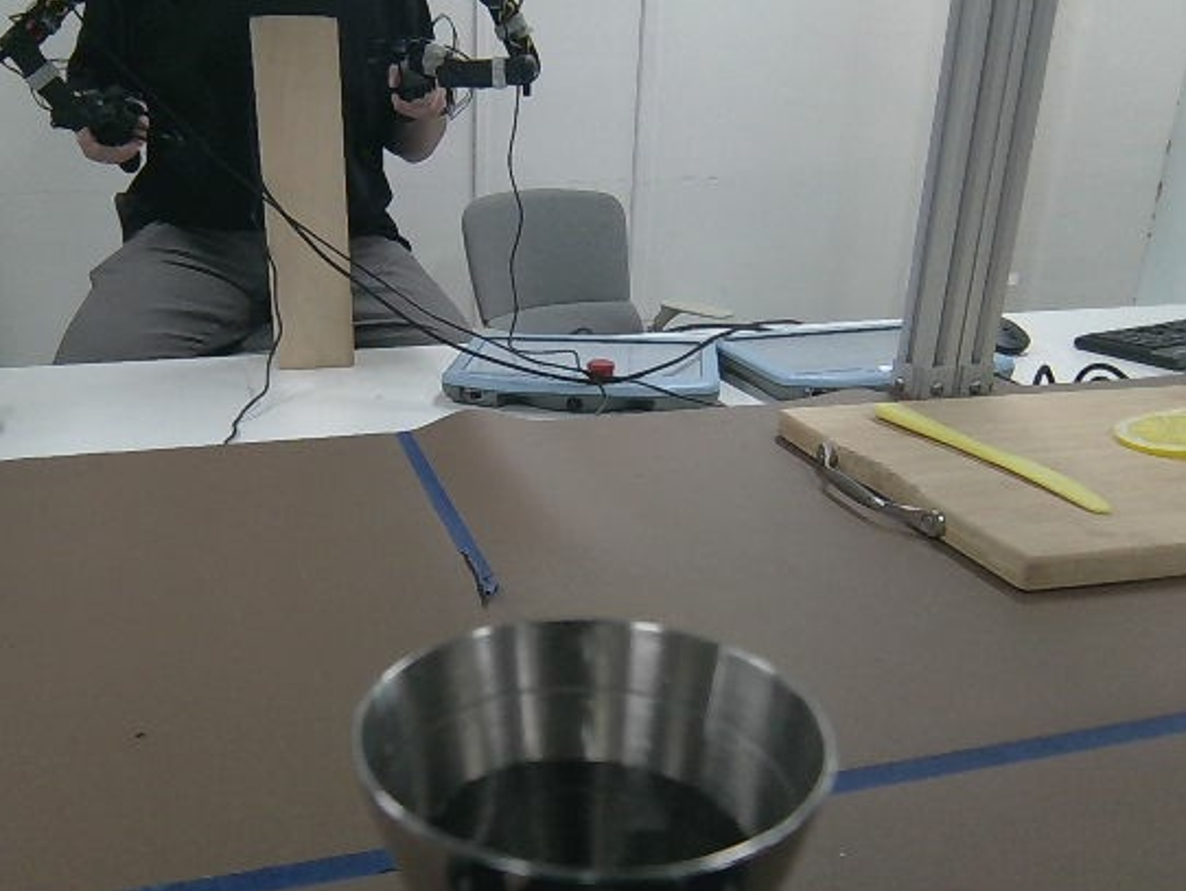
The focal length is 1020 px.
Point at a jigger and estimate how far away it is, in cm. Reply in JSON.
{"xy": [591, 808], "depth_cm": 18.5}
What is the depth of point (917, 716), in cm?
36.3
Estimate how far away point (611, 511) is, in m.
0.547
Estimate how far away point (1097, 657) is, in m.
0.402
